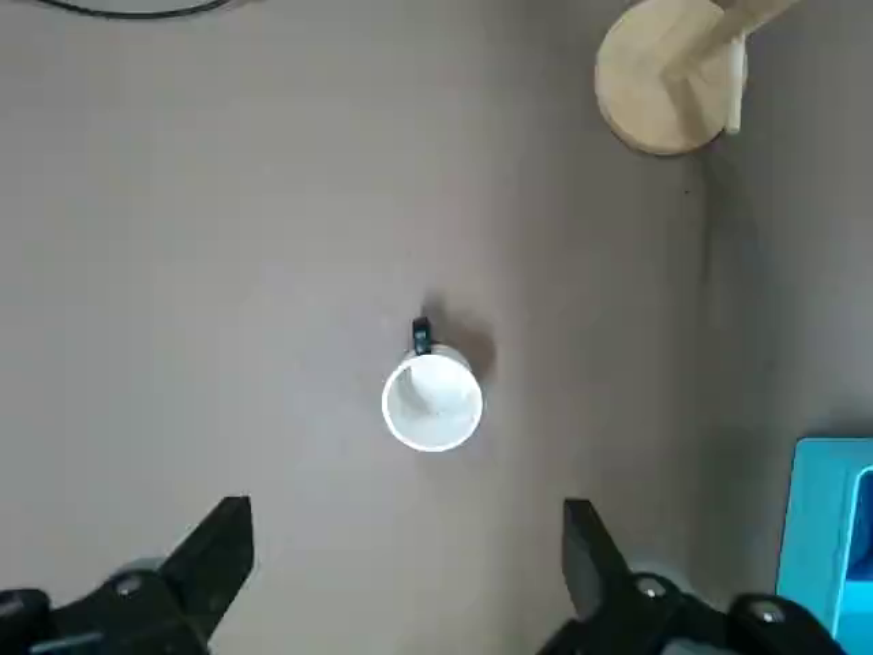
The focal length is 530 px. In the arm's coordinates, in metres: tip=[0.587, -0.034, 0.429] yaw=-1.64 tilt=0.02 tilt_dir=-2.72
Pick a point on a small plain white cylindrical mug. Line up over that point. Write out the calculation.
Small plain white cylindrical mug: at (431, 395)
Spot straight below the gripper: (435, 326)
Gap right in the picture ≈ -0.005 m
Gap up in the picture ≈ -0.077 m
Picture right, in the arm's axes = (cos(yaw), sin(yaw)) = (cos(-1.64), sin(-1.64)) = (-0.069, -0.998)
Picture up, in the arm's axes = (-sin(yaw), cos(yaw)) = (0.998, -0.069)
Move = gap right × picture right + gap up × picture up = -0.005 × (-0.069, -0.998) + (-0.077) × (0.998, -0.069) = (-0.077, 0.010) m
Goal = tip + move = (0.587, -0.034) + (-0.077, 0.010) = (0.510, -0.024) m
Length of the move = √((-0.077)² + 0.010²) = 0.078 m
Lined up before moving (within 0.02 m)? 0.078 ≥ 0.02, so no
